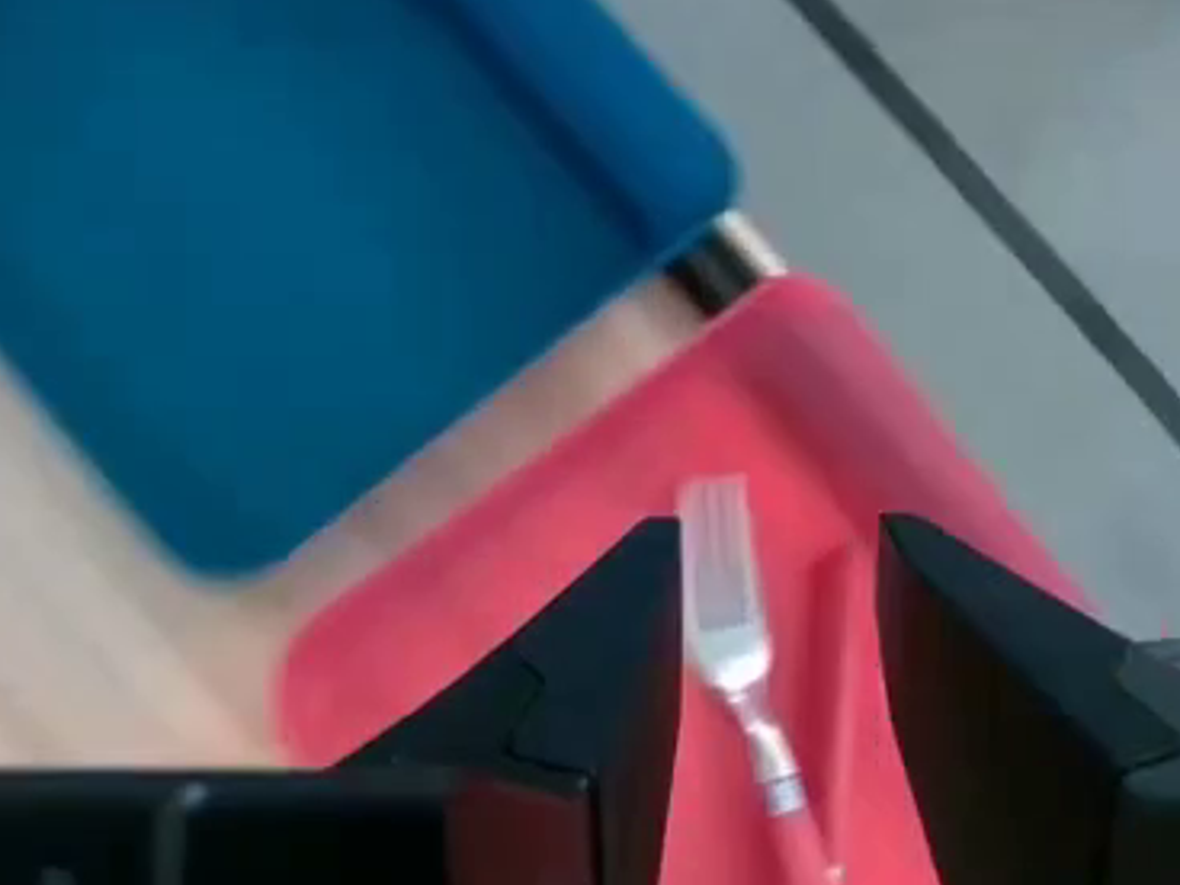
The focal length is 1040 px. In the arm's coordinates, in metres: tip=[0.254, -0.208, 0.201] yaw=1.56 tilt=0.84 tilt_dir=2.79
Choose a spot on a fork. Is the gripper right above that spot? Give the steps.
Fork: pixel (716, 533)
Where the gripper would land: (471, 723)
Error right in the picture: about 0.070 m
Error up in the picture: about 0.059 m
Picture right, in the arm's axes = (cos(yaw), sin(yaw)) = (cos(1.56), sin(1.56)) = (0.011, 1.000)
Picture up, in the arm's axes = (-sin(yaw), cos(yaw)) = (-1.000, 0.011)
Move = error right * picture right + error up * picture up = 0.070 * (0.011, 1.000) + 0.059 * (-1.000, 0.011) = (-0.058, 0.071) m
Target = tip + move = (0.254, -0.208) + (-0.058, 0.071) = (0.196, -0.137) m
Distance to move = sqrt((-0.058)^2 + 0.071^2) = 0.092 m
Lined up (within 0.02 m)? 0.092 >= 0.02, so no
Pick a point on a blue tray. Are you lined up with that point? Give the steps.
Blue tray: pixel (190, 49)
Where the gripper would land: (471, 723)
Error right in the picture: about -0.107 m
Error up in the picture: about 0.194 m
Picture right, in the arm's axes = (cos(yaw), sin(yaw)) = (cos(1.56), sin(1.56)) = (0.011, 1.000)
Picture up, in the arm's axes = (-sin(yaw), cos(yaw)) = (-1.000, 0.011)
Move = error right * picture right + error up * picture up = -0.107 * (0.011, 1.000) + 0.194 * (-1.000, 0.011) = (-0.195, -0.105) m
Target = tip + move = (0.254, -0.208) + (-0.195, -0.105) = (0.059, -0.313) m
Distance to move = sqrt((-0.195)^2 + (-0.105)^2) = 0.221 m
Lined up (within 0.02 m)? 0.221 >= 0.02, so no
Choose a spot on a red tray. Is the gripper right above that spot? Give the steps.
Red tray: pixel (780, 402)
Where the gripper would land: (471, 723)
Error right in the picture: about 0.090 m
Error up in the picture: about 0.103 m
Picture right, in the arm's axes = (cos(yaw), sin(yaw)) = (cos(1.56), sin(1.56)) = (0.011, 1.000)
Picture up, in the arm's axes = (-sin(yaw), cos(yaw)) = (-1.000, 0.011)
Move = error right * picture right + error up * picture up = 0.090 * (0.011, 1.000) + 0.103 * (-1.000, 0.011) = (-0.102, 0.091) m
Target = tip + move = (0.254, -0.208) + (-0.102, 0.091) = (0.152, -0.117) m
Distance to move = sqrt((-0.102)^2 + 0.091^2) = 0.137 m
Lined up (within 0.02 m)? 0.137 >= 0.02, so no
